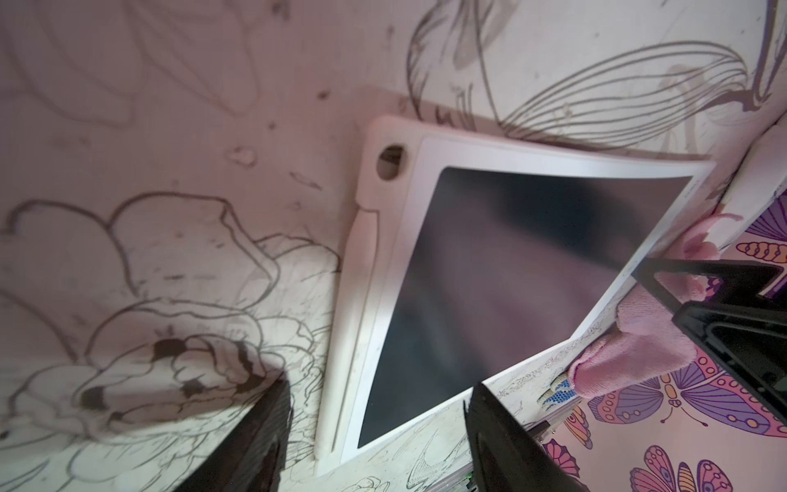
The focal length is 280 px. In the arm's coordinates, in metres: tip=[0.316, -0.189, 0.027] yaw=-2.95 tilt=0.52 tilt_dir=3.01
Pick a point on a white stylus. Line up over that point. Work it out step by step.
White stylus: at (353, 319)
Spot straight below the gripper: (363, 362)
Offset right in the picture ≈ -0.002 m
Offset up in the picture ≈ 0.025 m
Picture right, in the arm's axes = (cos(yaw), sin(yaw)) = (cos(-2.95), sin(-2.95)) = (-0.982, -0.190)
Picture up, in the arm's axes = (-sin(yaw), cos(yaw)) = (0.190, -0.982)
Move = offset right · picture right + offset up · picture up = -0.002 · (-0.982, -0.190) + 0.025 · (0.190, -0.982) = (0.007, -0.024) m
Target = tip + move = (0.316, -0.189) + (0.007, -0.024) = (0.323, -0.213) m
Length of the move = √(0.007² + (-0.024)²) = 0.025 m
Lined up already (within 0.02 m)? 0.025 ≥ 0.02, so no
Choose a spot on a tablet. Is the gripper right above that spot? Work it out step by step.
Tablet: at (490, 277)
Spot straight below the gripper: (363, 362)
Offset right in the picture ≈ 0.059 m
Offset up in the picture ≈ 0.016 m
Picture right, in the arm's axes = (cos(yaw), sin(yaw)) = (cos(-2.95), sin(-2.95)) = (-0.982, -0.190)
Picture up, in the arm's axes = (-sin(yaw), cos(yaw)) = (0.190, -0.982)
Move = offset right · picture right + offset up · picture up = 0.059 · (-0.982, -0.190) + 0.016 · (0.190, -0.982) = (-0.055, -0.027) m
Target = tip + move = (0.316, -0.189) + (-0.055, -0.027) = (0.261, -0.216) m
Length of the move = √((-0.055)² + (-0.027)²) = 0.061 m
Lined up (within 0.02 m)? 0.061 ≥ 0.02, so no
